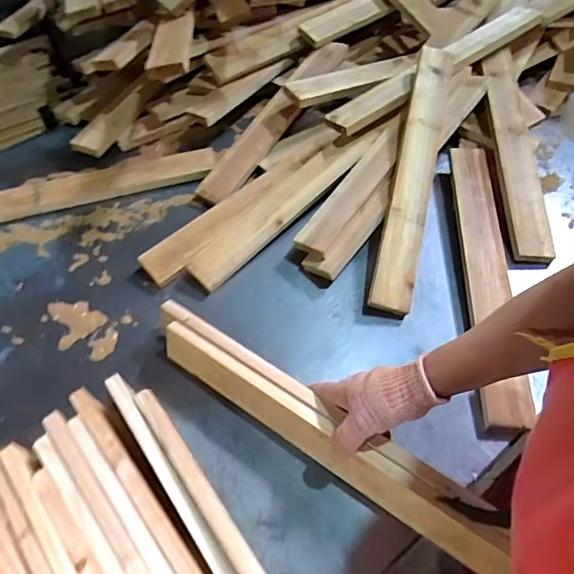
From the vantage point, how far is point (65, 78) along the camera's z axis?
135.3cm

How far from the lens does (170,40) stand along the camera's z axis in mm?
908

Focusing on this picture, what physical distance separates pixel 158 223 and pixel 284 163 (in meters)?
0.259

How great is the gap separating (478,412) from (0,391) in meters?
0.656

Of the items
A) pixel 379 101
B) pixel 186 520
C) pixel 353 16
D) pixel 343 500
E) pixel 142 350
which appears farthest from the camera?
pixel 353 16

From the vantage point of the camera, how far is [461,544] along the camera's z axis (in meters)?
0.485

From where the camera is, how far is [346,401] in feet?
1.725

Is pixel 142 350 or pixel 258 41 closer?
pixel 142 350

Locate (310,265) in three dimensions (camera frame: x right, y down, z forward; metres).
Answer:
(0.038, -0.035, 0.747)

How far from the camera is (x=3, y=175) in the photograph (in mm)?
939

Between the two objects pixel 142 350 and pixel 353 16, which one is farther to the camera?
pixel 353 16

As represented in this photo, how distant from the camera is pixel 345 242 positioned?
745 mm

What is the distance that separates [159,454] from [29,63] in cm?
149.0

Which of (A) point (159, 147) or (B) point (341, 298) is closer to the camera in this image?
(B) point (341, 298)

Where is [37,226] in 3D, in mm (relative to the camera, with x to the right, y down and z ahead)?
(-458, -111, 856)

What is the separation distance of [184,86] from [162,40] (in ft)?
0.400

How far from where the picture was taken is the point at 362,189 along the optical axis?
2.612 ft

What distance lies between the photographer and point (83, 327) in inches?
28.26

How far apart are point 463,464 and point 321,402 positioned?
19.4cm

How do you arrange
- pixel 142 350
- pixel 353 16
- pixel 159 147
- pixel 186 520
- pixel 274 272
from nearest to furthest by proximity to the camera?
pixel 186 520
pixel 142 350
pixel 274 272
pixel 159 147
pixel 353 16

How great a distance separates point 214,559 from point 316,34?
1.008 metres

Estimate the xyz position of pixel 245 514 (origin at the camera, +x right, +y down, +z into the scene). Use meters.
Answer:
(-0.049, 0.269, 0.551)

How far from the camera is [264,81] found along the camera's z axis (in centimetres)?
102.7
